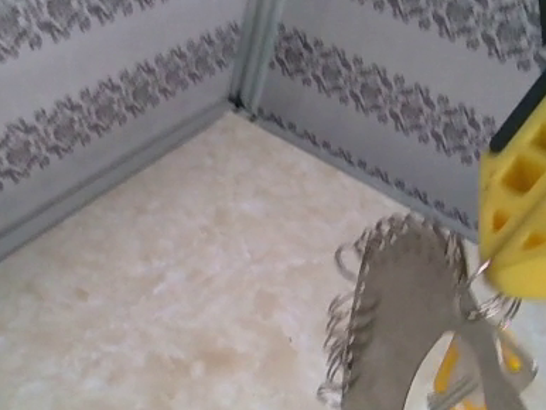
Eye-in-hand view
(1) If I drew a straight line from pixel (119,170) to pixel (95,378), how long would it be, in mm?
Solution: 283mm.
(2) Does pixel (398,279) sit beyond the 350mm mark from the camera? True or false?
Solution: False.
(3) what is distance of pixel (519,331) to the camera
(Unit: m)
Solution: 0.60m.
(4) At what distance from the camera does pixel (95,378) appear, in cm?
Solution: 44cm.
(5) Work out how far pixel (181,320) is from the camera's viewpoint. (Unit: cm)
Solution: 51cm.
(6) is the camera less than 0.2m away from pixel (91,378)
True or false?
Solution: False.
